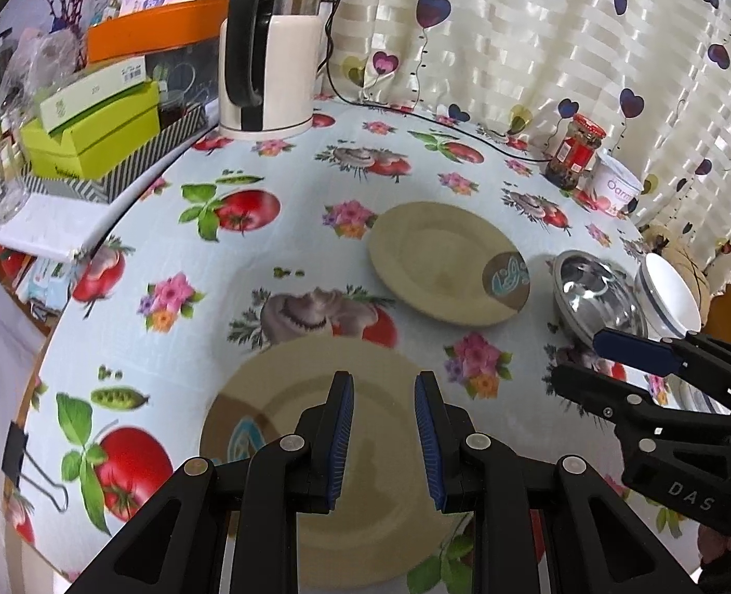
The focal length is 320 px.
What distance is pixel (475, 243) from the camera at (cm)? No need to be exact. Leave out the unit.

30

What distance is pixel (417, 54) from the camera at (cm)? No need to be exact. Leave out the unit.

43

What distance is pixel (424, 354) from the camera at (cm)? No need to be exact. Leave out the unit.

23

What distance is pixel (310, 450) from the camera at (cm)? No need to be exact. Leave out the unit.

7

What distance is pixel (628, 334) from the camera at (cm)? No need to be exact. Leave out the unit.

14

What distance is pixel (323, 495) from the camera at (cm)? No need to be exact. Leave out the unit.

6

